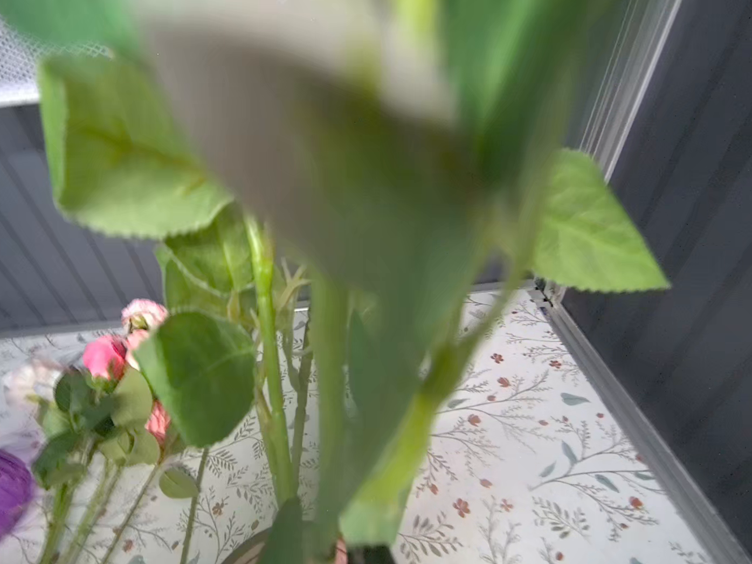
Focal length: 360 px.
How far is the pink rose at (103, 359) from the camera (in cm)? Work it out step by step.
Physical size ≈ 5.5 cm
Edge pixels: (102, 377), (106, 335)
Size in the image = √((106 - 102)² + (377 - 335)²) = 42 px
Depth = focal length × physical size / size in the image = 360 × 5.5 / 42 = 47.1 cm
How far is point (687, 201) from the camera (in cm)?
39.7
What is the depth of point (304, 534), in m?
0.085
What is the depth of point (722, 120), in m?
0.354
